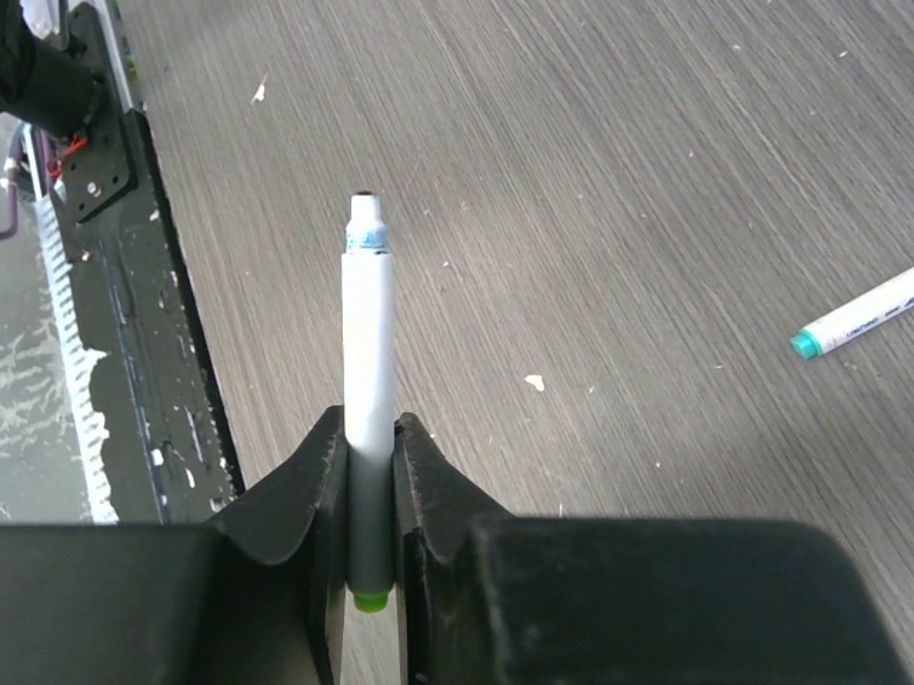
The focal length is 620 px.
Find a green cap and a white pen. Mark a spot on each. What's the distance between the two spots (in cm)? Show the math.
Green cap: at (369, 602), depth: about 11.5 cm
White pen: at (369, 378), depth: about 11.1 cm
Difference in the image plane: about 4.2 cm
Depth difference = 11.5 - 11.1 = 0.4 cm
Straight-line distance = sqrt(difference in the image plane^2 + depth difference^2) = sqrt(4.2^2 + 0.4^2) = 4.2 cm
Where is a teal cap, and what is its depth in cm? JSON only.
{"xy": [806, 346], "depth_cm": 25.1}
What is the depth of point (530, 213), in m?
0.33
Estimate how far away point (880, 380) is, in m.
0.25
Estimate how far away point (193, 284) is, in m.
0.43
